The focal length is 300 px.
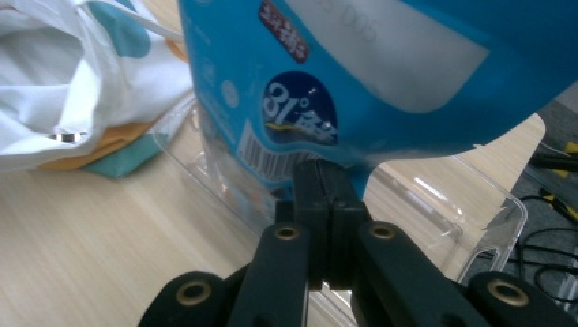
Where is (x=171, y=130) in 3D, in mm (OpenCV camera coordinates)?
(-121, -34, 304)

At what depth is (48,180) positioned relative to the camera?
11.08 inches

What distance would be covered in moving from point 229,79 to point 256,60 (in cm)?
2.2

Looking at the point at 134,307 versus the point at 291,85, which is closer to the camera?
the point at 291,85

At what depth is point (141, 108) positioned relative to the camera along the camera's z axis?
28.2 centimetres

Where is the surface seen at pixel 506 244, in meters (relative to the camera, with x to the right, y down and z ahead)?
(0.213, 0.079, 0.287)

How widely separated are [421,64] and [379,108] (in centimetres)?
1.9

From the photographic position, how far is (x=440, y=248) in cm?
28.6

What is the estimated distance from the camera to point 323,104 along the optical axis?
0.285 feet

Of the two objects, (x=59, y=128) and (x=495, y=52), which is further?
(x=59, y=128)

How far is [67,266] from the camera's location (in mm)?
251

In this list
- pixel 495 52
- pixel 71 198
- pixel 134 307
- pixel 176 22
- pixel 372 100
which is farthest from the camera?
pixel 176 22

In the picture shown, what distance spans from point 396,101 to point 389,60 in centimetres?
1.3

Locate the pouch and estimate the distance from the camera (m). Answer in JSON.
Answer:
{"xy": [381, 82], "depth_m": 0.087}

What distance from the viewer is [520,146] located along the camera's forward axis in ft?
1.134

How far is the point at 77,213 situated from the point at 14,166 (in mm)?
65

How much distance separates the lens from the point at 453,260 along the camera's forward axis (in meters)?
0.282

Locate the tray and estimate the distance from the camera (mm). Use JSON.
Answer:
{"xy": [436, 205], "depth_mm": 306}

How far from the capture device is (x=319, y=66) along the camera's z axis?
83 mm
